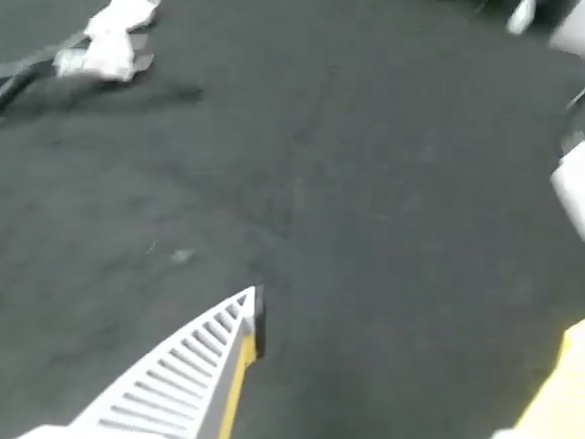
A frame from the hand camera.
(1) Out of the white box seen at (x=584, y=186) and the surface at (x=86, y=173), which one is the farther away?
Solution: white box seen at (x=584, y=186)
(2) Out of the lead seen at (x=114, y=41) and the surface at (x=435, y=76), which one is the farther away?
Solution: surface at (x=435, y=76)
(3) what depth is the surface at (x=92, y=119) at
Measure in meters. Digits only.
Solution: 0.234
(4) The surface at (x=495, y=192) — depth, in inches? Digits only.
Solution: 10.1
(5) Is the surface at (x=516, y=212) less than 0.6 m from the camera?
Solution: yes
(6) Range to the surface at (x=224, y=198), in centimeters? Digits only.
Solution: 22.2
